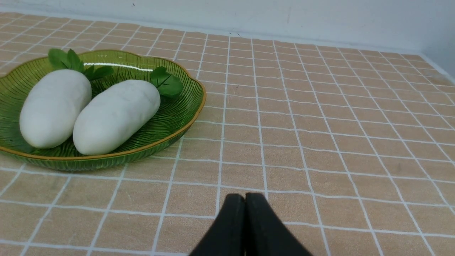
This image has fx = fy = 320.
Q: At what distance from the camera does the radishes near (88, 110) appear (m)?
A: 0.334 meters
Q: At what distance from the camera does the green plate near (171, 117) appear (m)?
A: 0.407 meters
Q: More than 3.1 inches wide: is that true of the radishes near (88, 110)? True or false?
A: false
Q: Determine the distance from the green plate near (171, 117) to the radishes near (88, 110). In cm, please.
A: 10.1 centimeters
